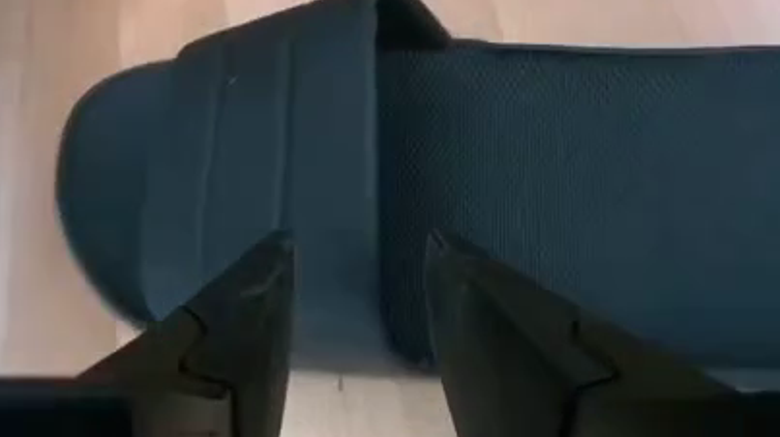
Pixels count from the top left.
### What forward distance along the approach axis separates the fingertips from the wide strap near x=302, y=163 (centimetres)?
3.6 centimetres

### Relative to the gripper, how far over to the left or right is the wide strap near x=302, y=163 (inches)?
Left by 0.4 inches

